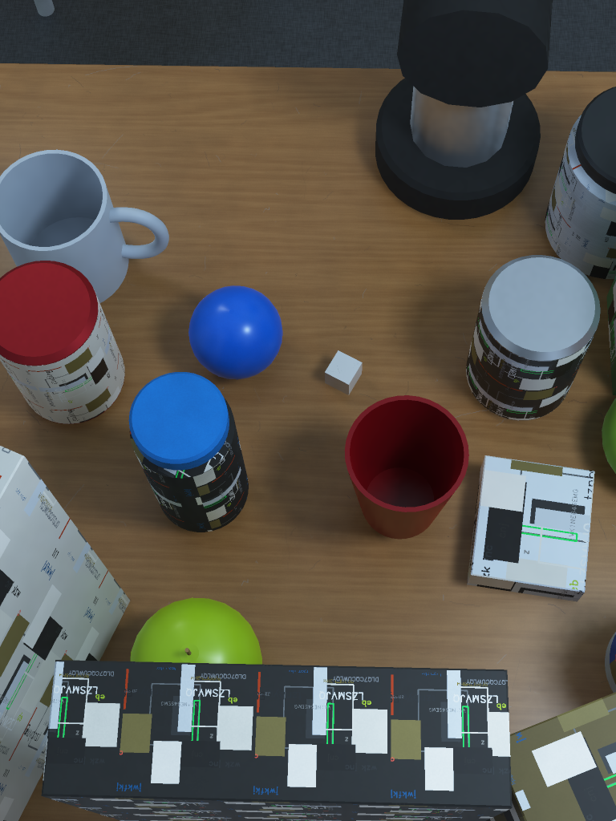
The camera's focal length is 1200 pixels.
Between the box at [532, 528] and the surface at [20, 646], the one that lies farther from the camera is the box at [532, 528].
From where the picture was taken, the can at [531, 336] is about 741 mm away.
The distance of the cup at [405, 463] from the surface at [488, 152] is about 236 mm.
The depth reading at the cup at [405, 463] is 817 mm.
